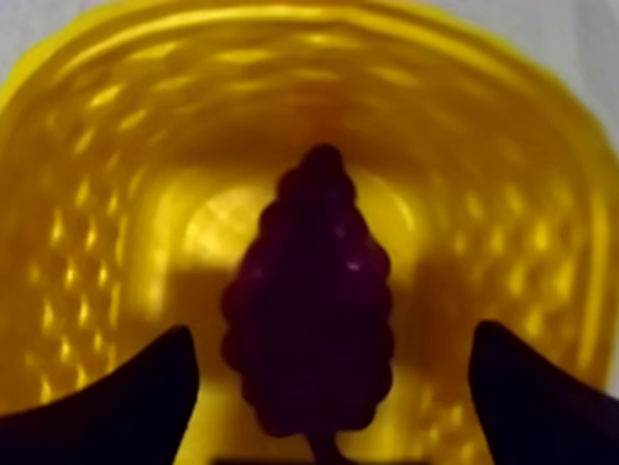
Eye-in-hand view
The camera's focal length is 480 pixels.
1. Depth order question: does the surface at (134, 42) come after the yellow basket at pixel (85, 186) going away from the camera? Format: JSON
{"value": false}
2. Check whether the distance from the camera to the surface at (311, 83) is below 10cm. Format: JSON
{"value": false}
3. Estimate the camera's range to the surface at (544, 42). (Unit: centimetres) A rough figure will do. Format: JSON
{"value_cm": 22}
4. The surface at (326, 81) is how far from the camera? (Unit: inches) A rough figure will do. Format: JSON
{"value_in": 6}
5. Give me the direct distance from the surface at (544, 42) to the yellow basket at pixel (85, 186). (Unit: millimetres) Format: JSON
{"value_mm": 225}
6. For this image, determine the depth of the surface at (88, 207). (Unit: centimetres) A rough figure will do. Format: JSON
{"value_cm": 16}
